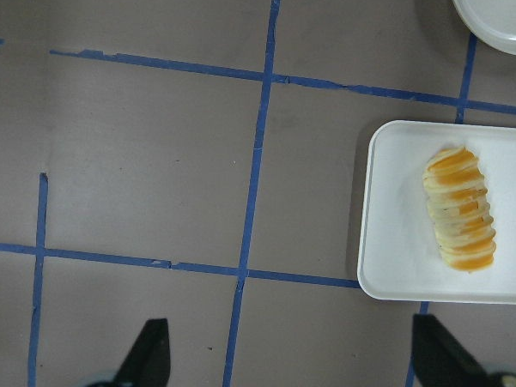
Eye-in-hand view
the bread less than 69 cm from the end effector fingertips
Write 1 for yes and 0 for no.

1

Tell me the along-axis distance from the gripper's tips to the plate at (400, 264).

33.1 cm.

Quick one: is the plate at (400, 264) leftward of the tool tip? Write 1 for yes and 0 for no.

0

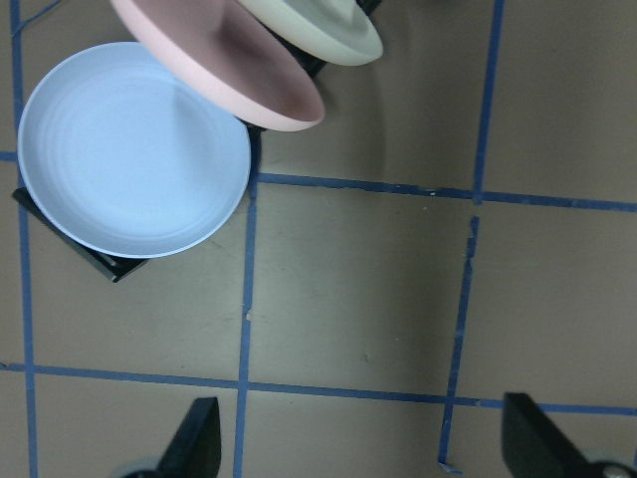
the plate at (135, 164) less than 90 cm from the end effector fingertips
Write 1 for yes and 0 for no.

1

